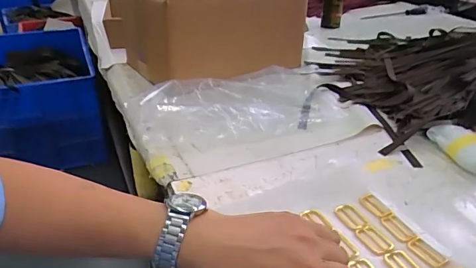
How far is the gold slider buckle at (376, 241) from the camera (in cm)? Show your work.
Endpoints: (360, 227), (388, 252)
Physical size ≈ 4.5 cm
Apparent size = √((388 − 360)² + (252 − 227)²) = 38 px
Focal length ≈ 410 px
Distance = focal length × physical size / apparent size = 410 × 4.5 / 38 = 48.6 cm
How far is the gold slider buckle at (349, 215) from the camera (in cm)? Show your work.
Endpoints: (338, 205), (361, 227)
Physical size ≈ 4.2 cm
Apparent size = √((361 − 338)² + (227 − 205)²) = 32 px
Distance = focal length × physical size / apparent size = 410 × 4.2 / 32 = 53.8 cm
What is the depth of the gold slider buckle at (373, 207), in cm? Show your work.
Endpoints: (362, 195), (387, 216)
Physical size ≈ 4.3 cm
Apparent size = √((387 − 362)² + (216 − 195)²) = 33 px
Distance = focal length × physical size / apparent size = 410 × 4.3 / 33 = 53.4 cm
